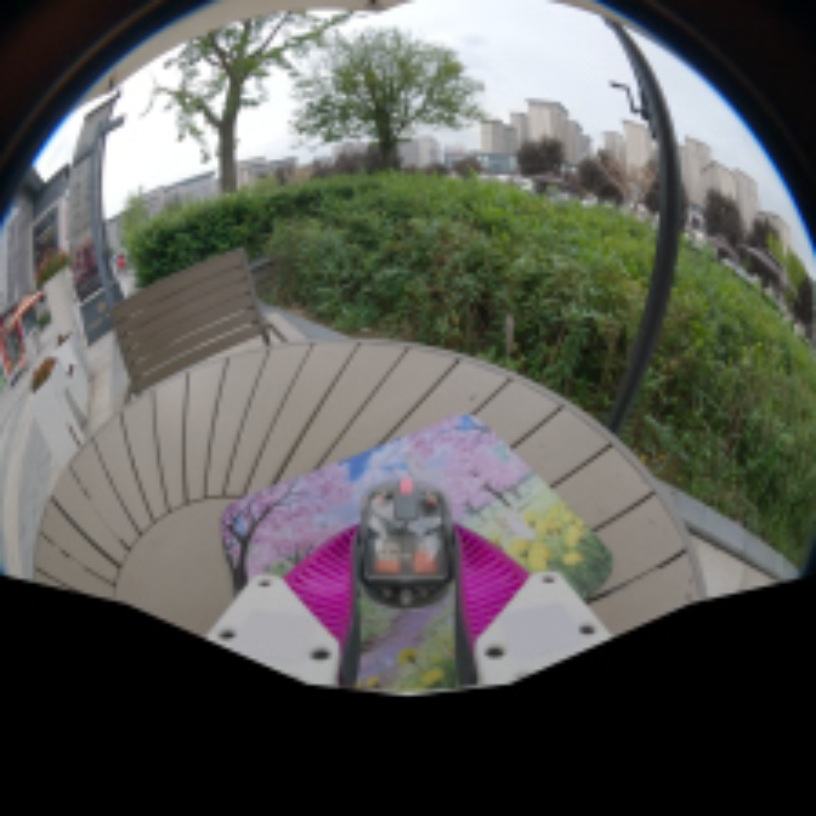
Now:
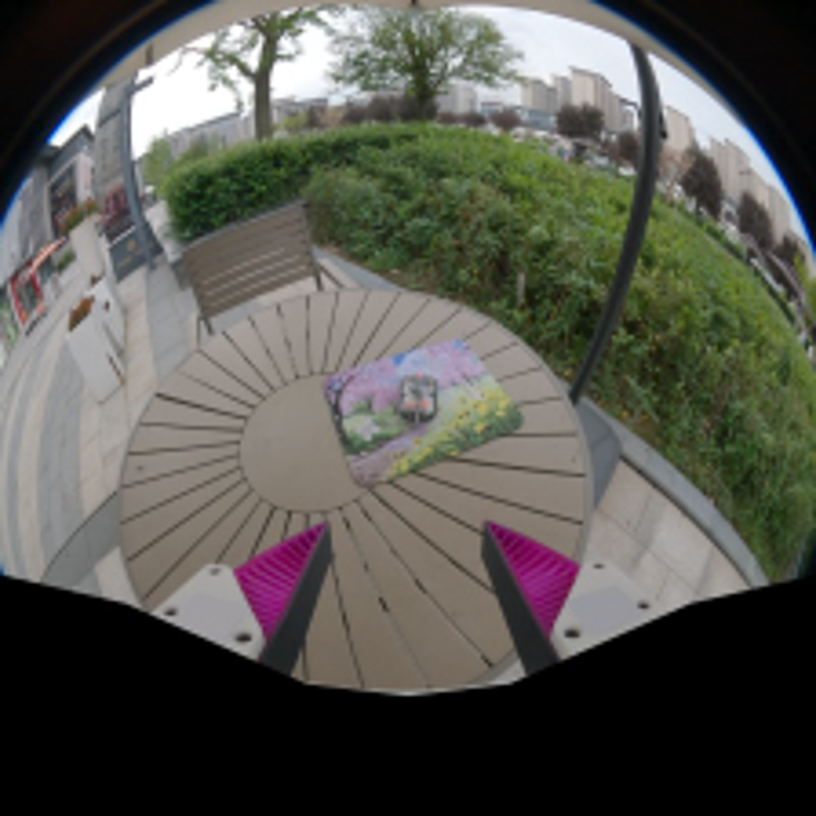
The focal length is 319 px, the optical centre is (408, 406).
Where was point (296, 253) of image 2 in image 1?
[240, 307]
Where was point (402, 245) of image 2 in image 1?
[371, 300]
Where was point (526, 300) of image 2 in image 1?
[517, 346]
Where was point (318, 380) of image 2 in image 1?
[216, 510]
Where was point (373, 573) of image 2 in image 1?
out of view
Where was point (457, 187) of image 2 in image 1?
[427, 227]
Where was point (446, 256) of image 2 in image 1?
[421, 307]
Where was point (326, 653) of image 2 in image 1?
out of view
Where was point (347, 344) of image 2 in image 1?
[270, 436]
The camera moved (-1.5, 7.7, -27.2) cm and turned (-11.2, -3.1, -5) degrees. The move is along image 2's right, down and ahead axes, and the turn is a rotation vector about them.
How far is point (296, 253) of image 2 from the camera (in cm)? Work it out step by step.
Same point in image 1: (240, 307)
Lens distortion: too large to triangulate
Depth by eye ~ 106.8 cm
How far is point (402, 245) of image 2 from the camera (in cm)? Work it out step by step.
Same point in image 1: (371, 300)
Lens distortion: too large to triangulate
Depth by eye ~ 224.4 cm
